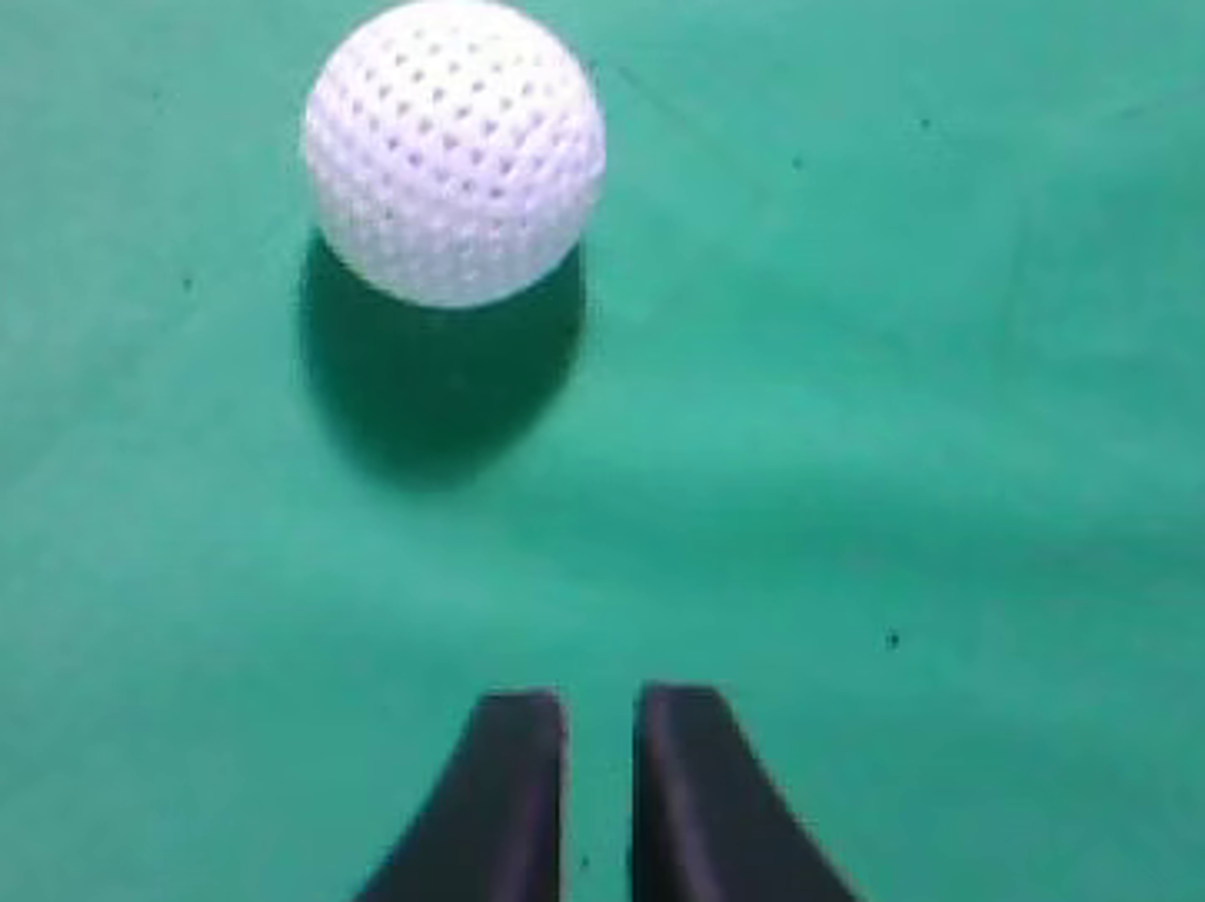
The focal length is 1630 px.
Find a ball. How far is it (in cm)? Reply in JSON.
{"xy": [454, 151], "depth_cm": 19.1}
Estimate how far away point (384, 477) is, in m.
0.23
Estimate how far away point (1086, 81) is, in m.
0.24
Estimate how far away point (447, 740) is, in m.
0.23
